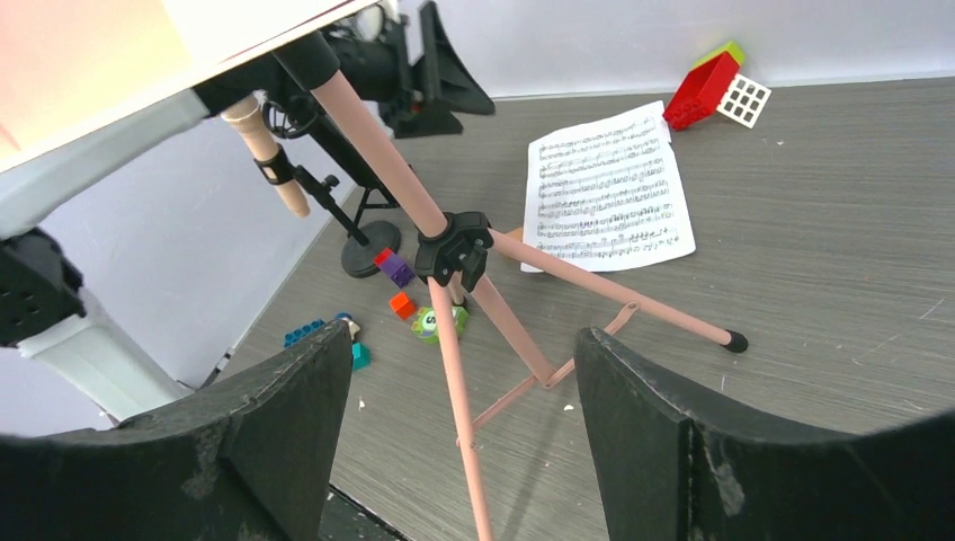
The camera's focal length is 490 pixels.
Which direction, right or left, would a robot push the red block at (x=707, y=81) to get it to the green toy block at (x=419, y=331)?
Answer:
Left.
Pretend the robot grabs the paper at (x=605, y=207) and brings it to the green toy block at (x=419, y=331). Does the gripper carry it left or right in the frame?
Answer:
Left.
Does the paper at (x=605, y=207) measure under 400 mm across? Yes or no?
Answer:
Yes.
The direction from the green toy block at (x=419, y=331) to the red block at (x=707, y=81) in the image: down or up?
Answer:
Up.
